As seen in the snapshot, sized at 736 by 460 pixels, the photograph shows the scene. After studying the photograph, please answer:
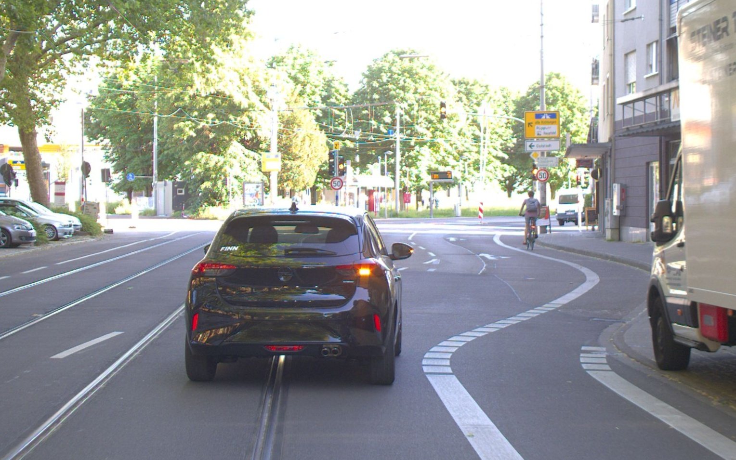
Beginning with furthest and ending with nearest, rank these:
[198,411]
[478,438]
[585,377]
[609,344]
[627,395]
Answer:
1. [609,344]
2. [585,377]
3. [627,395]
4. [198,411]
5. [478,438]

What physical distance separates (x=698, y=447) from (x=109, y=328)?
9.71 metres

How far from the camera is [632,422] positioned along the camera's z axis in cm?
1155

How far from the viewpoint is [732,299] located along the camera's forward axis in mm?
12452

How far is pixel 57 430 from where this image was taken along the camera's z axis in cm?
1070

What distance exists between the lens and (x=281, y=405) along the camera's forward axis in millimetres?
12374

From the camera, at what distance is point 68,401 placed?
1225cm

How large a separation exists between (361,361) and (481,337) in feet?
20.0

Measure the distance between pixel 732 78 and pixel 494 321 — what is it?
29.3 ft

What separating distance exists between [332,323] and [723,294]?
3.02 meters

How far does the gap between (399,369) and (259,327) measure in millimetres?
1166

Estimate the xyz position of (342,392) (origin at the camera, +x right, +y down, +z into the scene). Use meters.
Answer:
(-0.20, 1.26, 12.88)

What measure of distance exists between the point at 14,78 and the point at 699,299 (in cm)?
4546

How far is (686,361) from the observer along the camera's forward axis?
14836 mm

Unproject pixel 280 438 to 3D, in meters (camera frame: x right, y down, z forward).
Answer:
(-0.56, 1.32, 10.48)

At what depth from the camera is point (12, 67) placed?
56368 mm

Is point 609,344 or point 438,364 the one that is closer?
point 438,364

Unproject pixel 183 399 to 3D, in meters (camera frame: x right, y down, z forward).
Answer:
(-1.39, 1.27, 12.44)

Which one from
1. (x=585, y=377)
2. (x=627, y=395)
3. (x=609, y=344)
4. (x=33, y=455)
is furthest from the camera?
(x=609, y=344)

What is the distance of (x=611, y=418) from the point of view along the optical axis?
11741 millimetres

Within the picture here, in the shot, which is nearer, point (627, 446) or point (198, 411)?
point (627, 446)

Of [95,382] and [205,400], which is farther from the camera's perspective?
[95,382]

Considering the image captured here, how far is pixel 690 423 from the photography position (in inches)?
457
